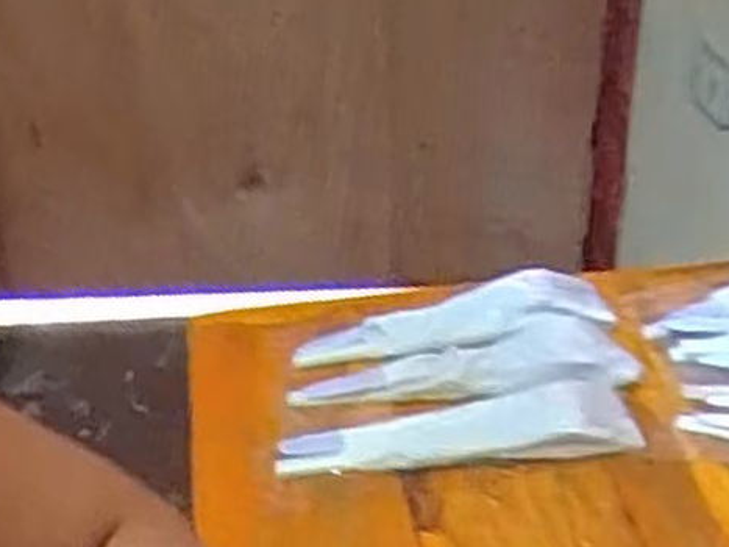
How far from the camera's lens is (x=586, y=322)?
54.2 cm

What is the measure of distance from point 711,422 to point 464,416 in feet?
0.352

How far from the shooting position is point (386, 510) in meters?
0.459

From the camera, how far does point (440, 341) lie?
1.730ft

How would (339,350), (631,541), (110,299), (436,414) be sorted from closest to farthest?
1. (631,541)
2. (436,414)
3. (339,350)
4. (110,299)

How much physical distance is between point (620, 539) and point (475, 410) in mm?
83

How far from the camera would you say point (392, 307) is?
57.1 centimetres

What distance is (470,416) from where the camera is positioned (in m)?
0.487

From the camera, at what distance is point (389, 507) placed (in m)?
0.461

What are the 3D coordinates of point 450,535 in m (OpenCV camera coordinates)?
(0.034, 0.103, 0.447)

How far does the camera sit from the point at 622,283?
0.596 metres

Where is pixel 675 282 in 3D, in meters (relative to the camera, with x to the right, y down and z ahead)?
(0.160, 0.005, 0.591)

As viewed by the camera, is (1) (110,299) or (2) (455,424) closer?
(2) (455,424)

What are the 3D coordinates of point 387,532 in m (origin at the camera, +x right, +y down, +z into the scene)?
(0.009, 0.102, 0.448)

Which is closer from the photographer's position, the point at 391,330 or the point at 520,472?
the point at 520,472

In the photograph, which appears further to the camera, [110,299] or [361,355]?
[110,299]

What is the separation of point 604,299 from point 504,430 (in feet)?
0.424

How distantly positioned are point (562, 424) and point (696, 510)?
0.062m

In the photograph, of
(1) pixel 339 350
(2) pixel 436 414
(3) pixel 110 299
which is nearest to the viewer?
(2) pixel 436 414

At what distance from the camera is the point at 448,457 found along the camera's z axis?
477 millimetres

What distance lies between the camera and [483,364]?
0.510 m

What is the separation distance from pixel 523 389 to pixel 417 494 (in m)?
0.067

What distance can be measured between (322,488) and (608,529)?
0.381ft
